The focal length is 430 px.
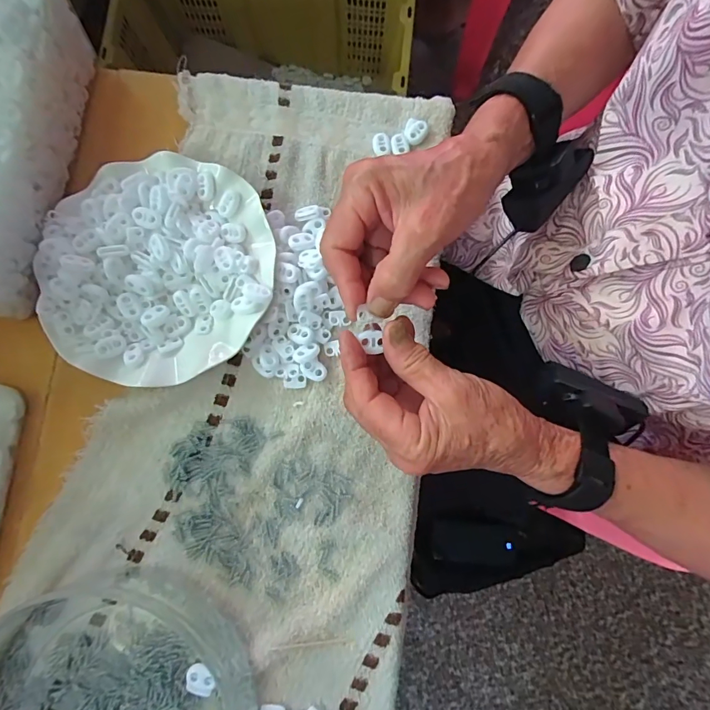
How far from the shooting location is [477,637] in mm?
784

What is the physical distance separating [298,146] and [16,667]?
1.499ft

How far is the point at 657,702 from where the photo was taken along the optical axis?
0.768 meters

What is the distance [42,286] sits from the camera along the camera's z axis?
0.336 metres

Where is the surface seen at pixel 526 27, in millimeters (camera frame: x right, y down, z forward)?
(385, -735, 963)

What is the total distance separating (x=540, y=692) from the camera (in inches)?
30.38

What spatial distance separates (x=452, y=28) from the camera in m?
0.901

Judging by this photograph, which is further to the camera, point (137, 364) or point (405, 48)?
point (405, 48)

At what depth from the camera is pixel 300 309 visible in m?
0.339

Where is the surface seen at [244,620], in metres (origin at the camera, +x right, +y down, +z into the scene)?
(-0.083, 0.199, 0.322)

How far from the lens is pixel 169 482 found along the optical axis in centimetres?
33.4

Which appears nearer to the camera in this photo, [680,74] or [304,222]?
[680,74]

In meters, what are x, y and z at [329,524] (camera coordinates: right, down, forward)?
(-0.020, 0.131, 0.331)

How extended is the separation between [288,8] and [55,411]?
835 millimetres

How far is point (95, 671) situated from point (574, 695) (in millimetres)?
838

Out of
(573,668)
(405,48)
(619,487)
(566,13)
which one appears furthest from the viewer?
(573,668)

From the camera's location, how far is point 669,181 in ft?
0.918

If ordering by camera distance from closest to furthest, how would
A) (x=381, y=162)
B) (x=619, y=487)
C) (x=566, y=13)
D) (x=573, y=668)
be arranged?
(x=381, y=162), (x=619, y=487), (x=566, y=13), (x=573, y=668)

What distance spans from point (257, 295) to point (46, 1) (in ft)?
0.867

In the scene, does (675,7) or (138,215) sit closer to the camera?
(675,7)

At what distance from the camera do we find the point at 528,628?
0.789 m

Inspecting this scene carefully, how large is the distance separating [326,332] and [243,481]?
0.133 m

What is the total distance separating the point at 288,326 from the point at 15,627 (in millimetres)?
299
